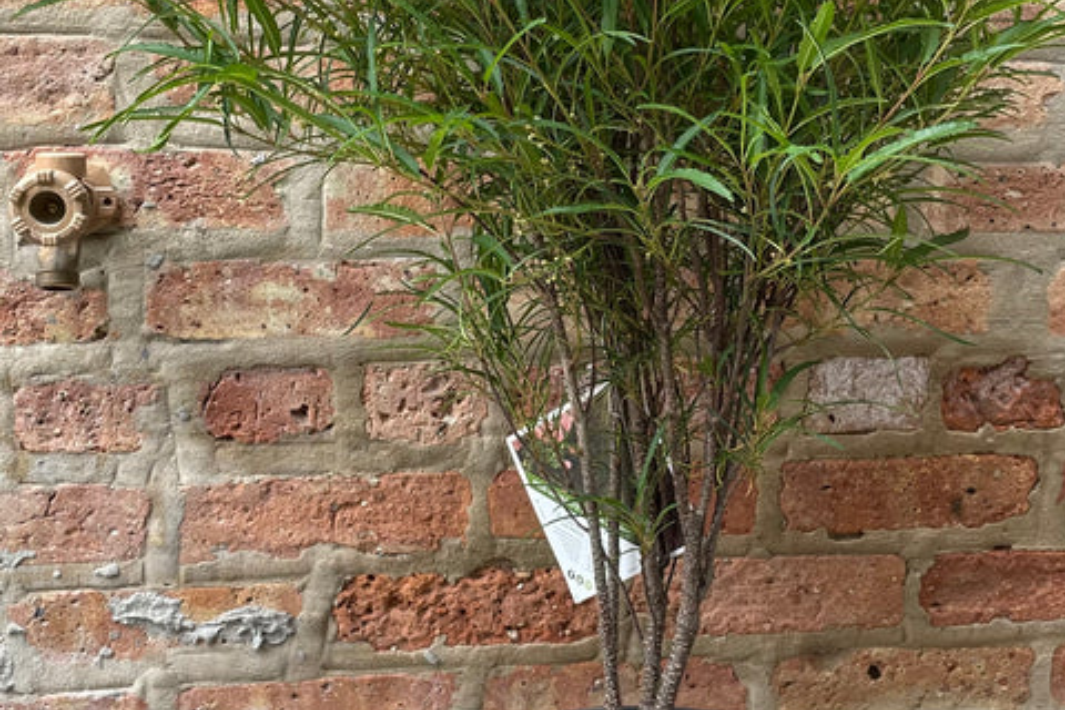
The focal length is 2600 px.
Please report the distance between the lens and the white plant tag.
(1) 163 cm
(2) 100 cm
Answer: 1
How long is the red brick seen at (325, 515)?
(1) 32 cm
(2) 19 cm
(3) 11 cm
(4) 6 cm
Answer: 2
From where this photo was taken, how far away is the red brick seen at (325, 515)?
(1) 242 cm
(2) 170 cm
Answer: 2
If you stretched a string from the white plant tag seen at (566, 522) straight to the red brick seen at (325, 515), how long would it be?
(1) 9 cm
(2) 18 cm
Answer: 2
